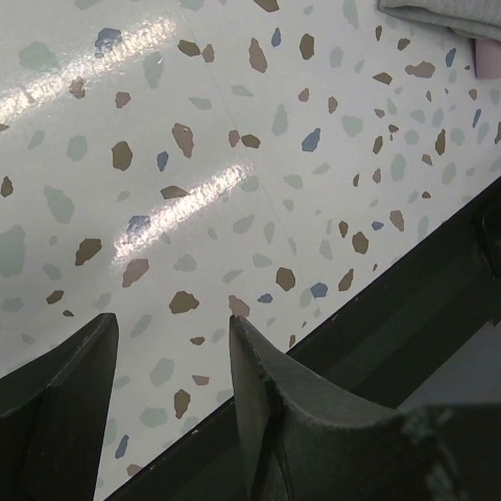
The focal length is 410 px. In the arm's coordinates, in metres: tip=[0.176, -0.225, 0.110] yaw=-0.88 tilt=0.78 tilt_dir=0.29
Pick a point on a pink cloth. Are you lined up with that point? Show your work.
Pink cloth: pixel (497, 60)
Where the gripper would land if lowered straight down: (117, 273)
Gap right in the picture ≈ 0.294 m
Gap up in the picture ≈ 0.151 m
Picture right, in the arm's axes = (cos(yaw), sin(yaw)) = (cos(-0.88), sin(-0.88)) = (0.637, -0.771)
Picture up, in the arm's axes = (-sin(yaw), cos(yaw)) = (0.771, 0.637)
Move = gap right * picture right + gap up * picture up = 0.294 * (0.637, -0.771) + 0.151 * (0.771, 0.637) = (0.304, -0.130) m
Target = tip + move = (0.176, -0.225) + (0.304, -0.130) = (0.480, -0.355) m
Distance to move = sqrt(0.304^2 + (-0.130)^2) = 0.331 m
Lined up (within 0.02 m)? 0.331 >= 0.02, so no
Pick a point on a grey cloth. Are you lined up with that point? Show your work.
Grey cloth: pixel (495, 20)
Where the gripper would land if lowered straight down: (117, 273)
Gap right in the picture ≈ 0.276 m
Gap up in the picture ≈ 0.174 m
Picture right, in the arm's axes = (cos(yaw), sin(yaw)) = (cos(-0.88), sin(-0.88)) = (0.637, -0.771)
Picture up, in the arm's axes = (-sin(yaw), cos(yaw)) = (0.771, 0.637)
Move = gap right * picture right + gap up * picture up = 0.276 * (0.637, -0.771) + 0.174 * (0.771, 0.637) = (0.310, -0.102) m
Target = tip + move = (0.176, -0.225) + (0.310, -0.102) = (0.486, -0.327) m
Distance to move = sqrt(0.310^2 + (-0.102)^2) = 0.326 m
Lined up (within 0.02 m)? 0.326 >= 0.02, so no
